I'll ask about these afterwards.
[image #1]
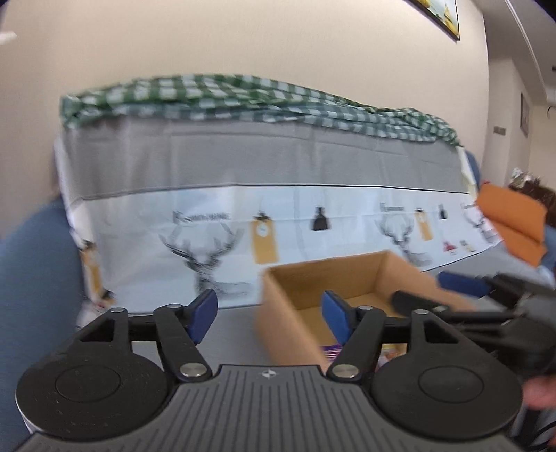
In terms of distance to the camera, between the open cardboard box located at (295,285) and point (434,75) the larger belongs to point (434,75).
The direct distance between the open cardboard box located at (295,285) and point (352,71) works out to 86.9 cm.
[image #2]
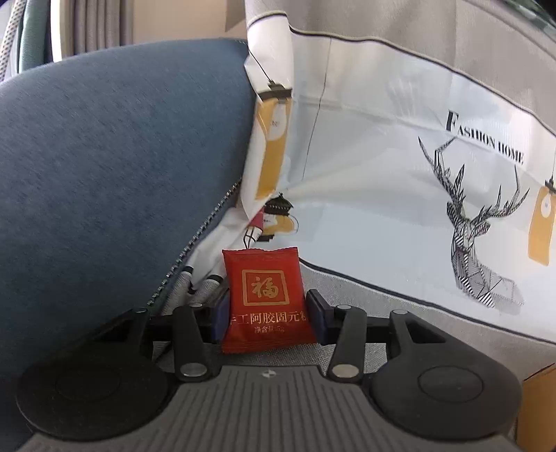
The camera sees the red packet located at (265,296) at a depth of 14.8 cm.
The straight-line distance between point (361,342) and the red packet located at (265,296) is 8.0 cm.
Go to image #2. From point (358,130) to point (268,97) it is 12.8 cm.
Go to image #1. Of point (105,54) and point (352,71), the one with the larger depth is point (352,71).
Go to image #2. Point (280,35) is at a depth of 19.2 cm.
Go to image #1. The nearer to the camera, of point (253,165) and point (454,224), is point (253,165).
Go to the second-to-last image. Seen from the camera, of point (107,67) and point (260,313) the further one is point (107,67).
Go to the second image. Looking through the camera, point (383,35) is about 21.4 cm away.
